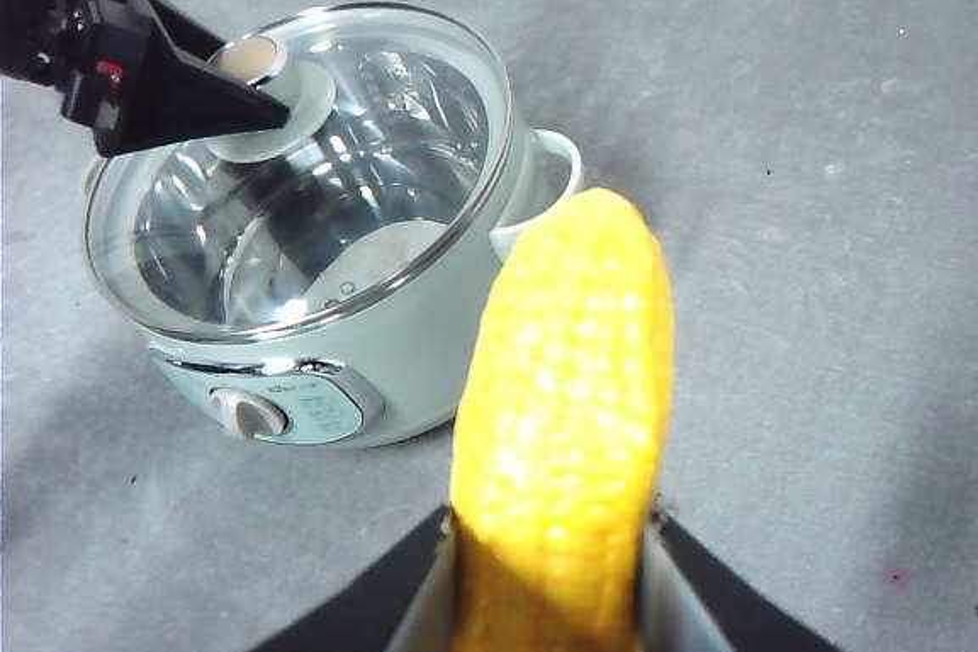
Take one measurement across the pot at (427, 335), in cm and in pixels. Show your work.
True span: about 23.0 cm
Edge pixels: (170, 378), (510, 88)
Apparent span = sqrt((510 - 170)^2 + (378 - 88)^2) = 447 px
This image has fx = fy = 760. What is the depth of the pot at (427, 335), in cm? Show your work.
Depth = focal length * true span / apparent span = 760 * 23.0 / 447 = 39.1 cm
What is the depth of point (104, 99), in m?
0.314
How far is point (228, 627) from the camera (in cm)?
42.9
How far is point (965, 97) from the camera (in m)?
0.509
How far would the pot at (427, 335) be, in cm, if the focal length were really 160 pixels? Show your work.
Depth = focal length * true span / apparent span = 160 * 23.0 / 447 = 8.2 cm
